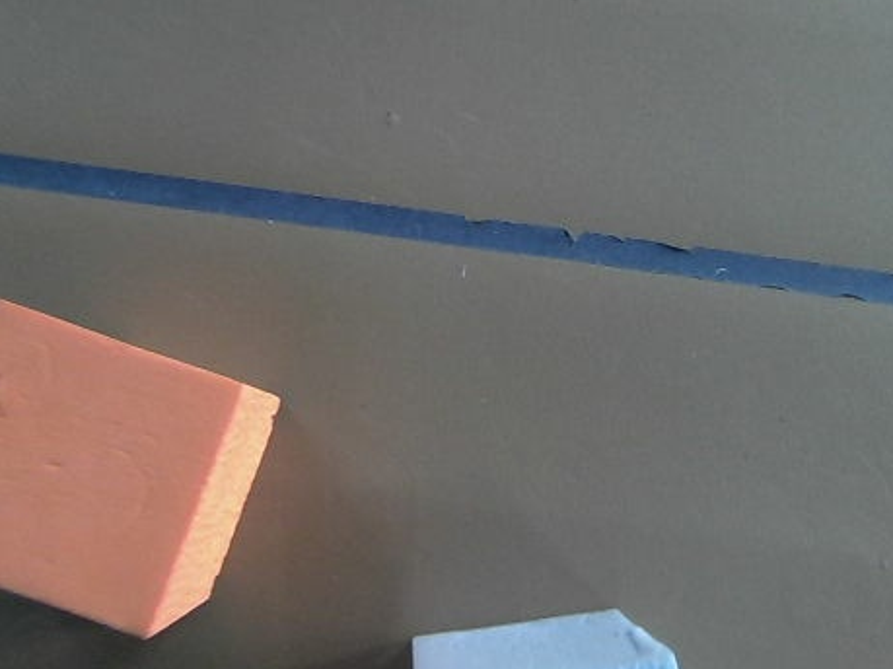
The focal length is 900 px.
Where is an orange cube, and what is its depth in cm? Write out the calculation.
Location: (86, 479)
Edge pixels: (40, 600), (129, 345)
Size in the image = √((129 - 40)² + (600 - 345)²) = 270 px
Physical size ≈ 5.9 cm
Distance from the camera = focal length × physical size / size in the image = 900 × 5.9 / 270 = 19.7 cm
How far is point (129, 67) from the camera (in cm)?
28.0
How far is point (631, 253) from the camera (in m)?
0.278
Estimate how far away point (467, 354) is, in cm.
27.1
